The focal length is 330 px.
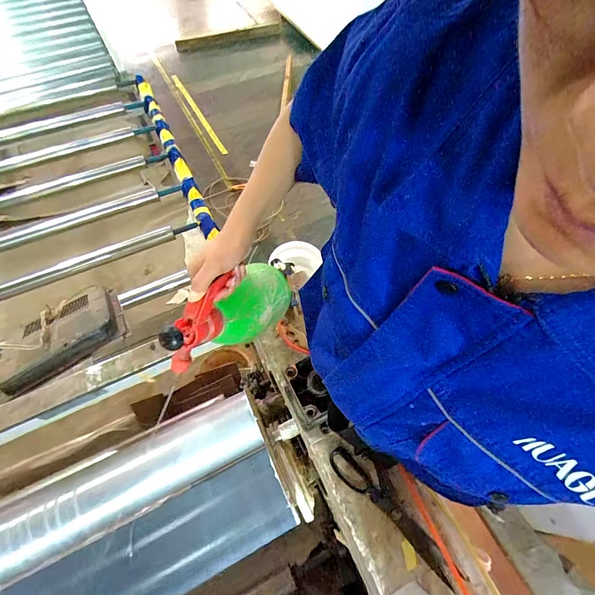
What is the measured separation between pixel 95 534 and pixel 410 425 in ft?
2.718

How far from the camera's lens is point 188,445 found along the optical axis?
0.815m

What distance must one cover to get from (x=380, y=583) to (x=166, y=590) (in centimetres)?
44.7

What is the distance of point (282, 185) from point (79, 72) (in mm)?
2237

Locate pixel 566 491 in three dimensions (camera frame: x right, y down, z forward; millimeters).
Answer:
(176, 127, 213)

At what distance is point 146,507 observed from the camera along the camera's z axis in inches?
29.95

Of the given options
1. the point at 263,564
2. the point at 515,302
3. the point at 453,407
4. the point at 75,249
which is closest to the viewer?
the point at 515,302

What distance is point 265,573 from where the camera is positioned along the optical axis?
972 millimetres

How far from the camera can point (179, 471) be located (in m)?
0.791

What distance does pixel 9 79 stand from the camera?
193.9 cm

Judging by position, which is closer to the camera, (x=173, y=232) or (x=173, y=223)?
(x=173, y=232)

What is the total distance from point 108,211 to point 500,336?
1.613 metres

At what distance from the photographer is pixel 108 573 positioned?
0.690 metres

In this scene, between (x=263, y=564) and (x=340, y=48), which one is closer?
(x=340, y=48)

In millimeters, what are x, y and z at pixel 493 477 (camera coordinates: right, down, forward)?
(147, 136, 245)

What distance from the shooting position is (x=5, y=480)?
3.643 ft

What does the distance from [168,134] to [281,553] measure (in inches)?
74.40

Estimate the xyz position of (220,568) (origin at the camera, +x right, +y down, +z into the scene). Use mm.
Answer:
(-165, 580, 698)

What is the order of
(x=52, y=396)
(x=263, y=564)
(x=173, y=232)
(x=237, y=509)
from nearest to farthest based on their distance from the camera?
(x=52, y=396) → (x=237, y=509) → (x=263, y=564) → (x=173, y=232)

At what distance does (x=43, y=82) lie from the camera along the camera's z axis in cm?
190.8

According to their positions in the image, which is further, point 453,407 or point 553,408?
point 453,407

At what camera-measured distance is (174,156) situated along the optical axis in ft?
5.328

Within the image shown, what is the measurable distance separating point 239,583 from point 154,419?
57.3cm
